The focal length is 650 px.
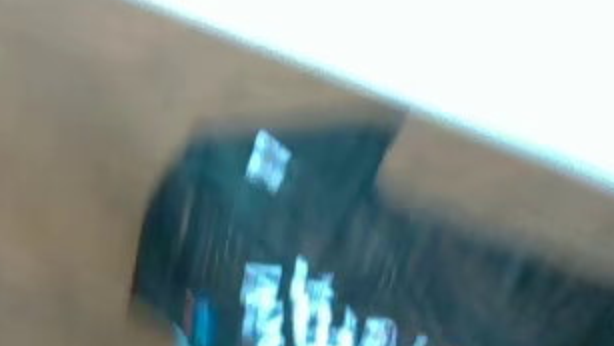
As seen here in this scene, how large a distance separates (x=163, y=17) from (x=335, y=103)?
0.20m

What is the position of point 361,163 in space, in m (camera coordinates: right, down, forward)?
(0.052, -0.010, 0.668)

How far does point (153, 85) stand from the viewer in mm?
619

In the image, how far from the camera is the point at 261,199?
1.919ft

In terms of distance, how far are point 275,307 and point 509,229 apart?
29.9 centimetres

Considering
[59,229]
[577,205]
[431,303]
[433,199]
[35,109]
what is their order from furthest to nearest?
[577,205] → [433,199] → [431,303] → [35,109] → [59,229]

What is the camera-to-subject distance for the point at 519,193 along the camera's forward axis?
747 millimetres

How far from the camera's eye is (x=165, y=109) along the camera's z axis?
1.997ft

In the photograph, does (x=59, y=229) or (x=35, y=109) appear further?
(x=35, y=109)

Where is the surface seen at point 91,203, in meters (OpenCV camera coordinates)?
(-0.181, 0.025, 0.524)

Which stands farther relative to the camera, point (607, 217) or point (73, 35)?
point (607, 217)

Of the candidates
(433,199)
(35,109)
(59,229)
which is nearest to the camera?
(59,229)

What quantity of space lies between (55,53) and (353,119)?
31.2cm

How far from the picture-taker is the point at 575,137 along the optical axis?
0.77 m

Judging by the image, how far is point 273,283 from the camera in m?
0.55

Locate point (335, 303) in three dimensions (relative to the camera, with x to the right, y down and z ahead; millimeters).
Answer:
(22, 111, 562)

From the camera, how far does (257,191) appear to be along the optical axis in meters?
0.59

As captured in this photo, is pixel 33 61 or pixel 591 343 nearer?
pixel 33 61

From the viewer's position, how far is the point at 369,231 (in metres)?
0.62

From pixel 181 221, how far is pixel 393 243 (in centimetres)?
20.6

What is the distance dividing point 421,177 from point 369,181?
71mm

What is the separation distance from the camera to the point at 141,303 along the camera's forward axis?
1.626 ft

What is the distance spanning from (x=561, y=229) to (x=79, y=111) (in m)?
0.52
